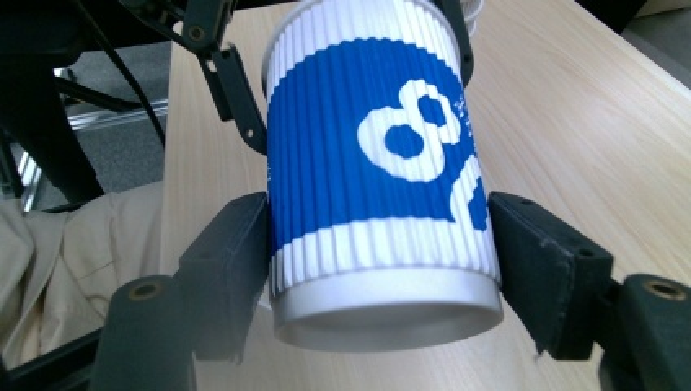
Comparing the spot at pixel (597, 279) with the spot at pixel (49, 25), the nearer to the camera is the spot at pixel (597, 279).
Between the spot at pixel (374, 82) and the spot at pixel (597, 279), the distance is 5.9 cm.
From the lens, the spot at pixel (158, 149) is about 126.8 cm away.
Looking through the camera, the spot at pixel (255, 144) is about 12.7 cm away.
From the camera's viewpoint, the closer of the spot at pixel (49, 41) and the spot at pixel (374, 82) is the spot at pixel (374, 82).
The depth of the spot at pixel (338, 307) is 6.3 cm.
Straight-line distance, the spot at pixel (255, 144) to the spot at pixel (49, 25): 42.7 cm.
